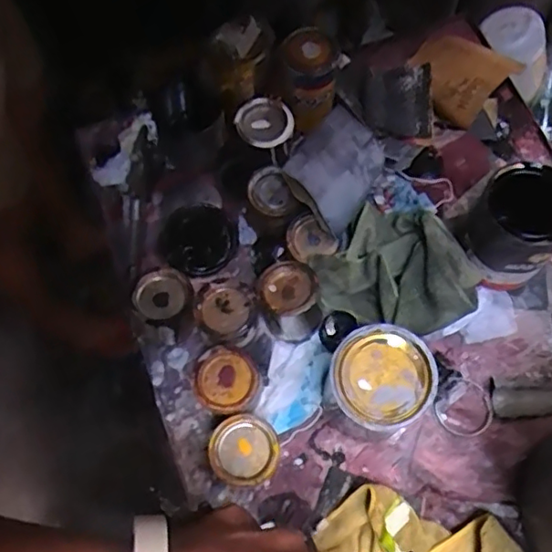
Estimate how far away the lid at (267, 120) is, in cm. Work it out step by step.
Endpoints: (233, 123), (294, 123)
True size: about 7.8 cm
Apparent size = 294 - 233 = 61 px
Focal length: about 590 px
Depth = focal length * true size / apparent size = 590 * 7.8 / 61 = 75.4 cm
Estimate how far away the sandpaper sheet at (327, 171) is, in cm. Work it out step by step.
Endpoints: (303, 202), (373, 132)
True size: about 11.8 cm
Apparent size = sqrt((373 - 303)^2 + (202 - 132)^2) = 99 px
Depth = focal length * true size / apparent size = 590 * 11.8 / 99 = 70.3 cm
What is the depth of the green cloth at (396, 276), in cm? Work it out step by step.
Endpoints: (313, 271), (478, 271)
True size: about 20.2 cm
Apparent size = 478 - 313 = 165 px
Depth = focal length * true size / apparent size = 590 * 20.2 / 165 = 72.2 cm
